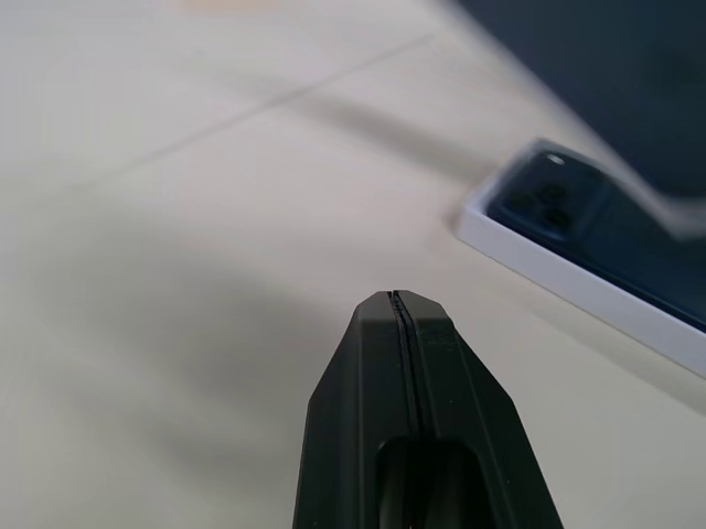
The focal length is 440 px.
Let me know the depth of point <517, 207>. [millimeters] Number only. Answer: 200
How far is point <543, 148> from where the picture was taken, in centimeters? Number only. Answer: 23.2
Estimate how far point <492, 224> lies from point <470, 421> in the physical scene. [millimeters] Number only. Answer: 147
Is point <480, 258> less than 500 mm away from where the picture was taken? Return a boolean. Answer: true
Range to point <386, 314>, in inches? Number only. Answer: 3.1
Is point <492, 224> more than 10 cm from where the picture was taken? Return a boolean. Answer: true
